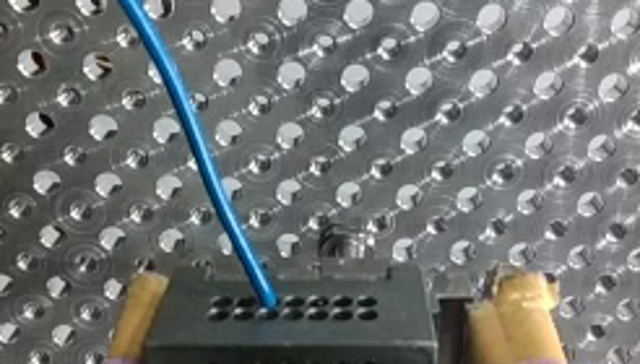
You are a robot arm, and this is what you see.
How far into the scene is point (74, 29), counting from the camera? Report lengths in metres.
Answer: around 0.24 metres
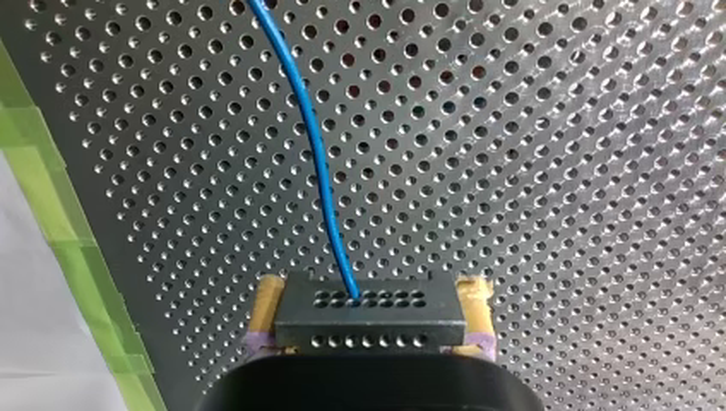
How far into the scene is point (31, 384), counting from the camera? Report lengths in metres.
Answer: around 0.51 metres
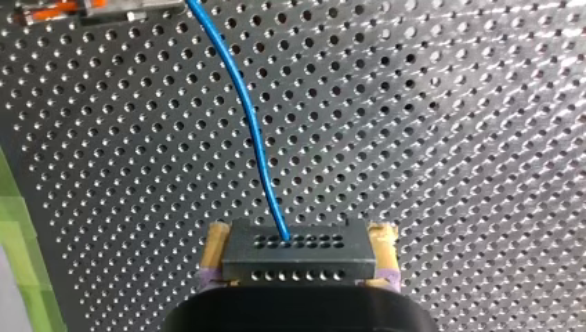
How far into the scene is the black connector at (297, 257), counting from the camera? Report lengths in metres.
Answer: around 0.11 metres
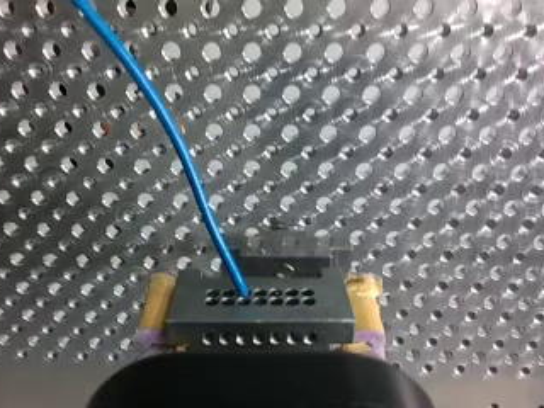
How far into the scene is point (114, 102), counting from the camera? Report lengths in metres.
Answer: around 0.26 metres
